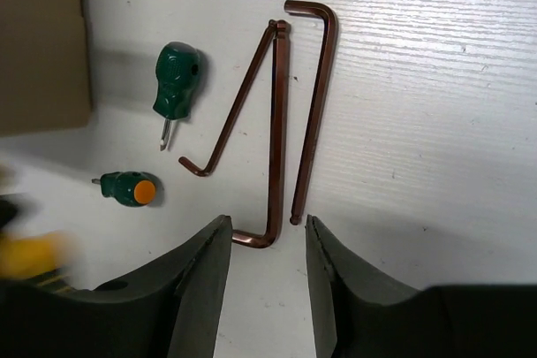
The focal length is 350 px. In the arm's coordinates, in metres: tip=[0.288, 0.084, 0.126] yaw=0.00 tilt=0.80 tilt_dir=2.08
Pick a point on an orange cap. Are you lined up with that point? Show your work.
Orange cap: pixel (144, 192)
Where the gripper would land, going straight down: (346, 178)
Offset right in the picture ~ -0.184 m
Offset up in the picture ~ -0.026 m
Picture right, in the arm's axes = (cos(yaw), sin(yaw)) = (cos(0.00), sin(0.00)) = (1.000, 0.000)
Picture up, in the arm's axes = (-sin(yaw), cos(yaw)) = (0.000, 1.000)
Move = offset right * picture right + offset up * picture up = -0.184 * (1.000, 0.000) + (-0.026) * (0.000, 1.000) = (-0.184, -0.026) m
New position = tip + move = (0.288, 0.084) + (-0.184, -0.026) = (0.104, 0.058) m
Distance to move = sqrt((-0.184)**2 + (-0.026)**2) = 0.186 m
Lined up (within 0.02 m)? 0.186 >= 0.02, so no
